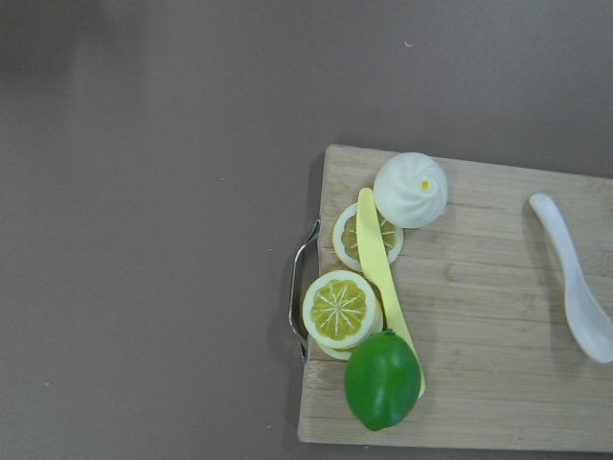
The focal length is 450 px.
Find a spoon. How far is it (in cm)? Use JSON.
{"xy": [590, 325], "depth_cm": 37.5}
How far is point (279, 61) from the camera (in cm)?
38.1
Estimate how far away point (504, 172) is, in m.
0.39
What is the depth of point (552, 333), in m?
0.39
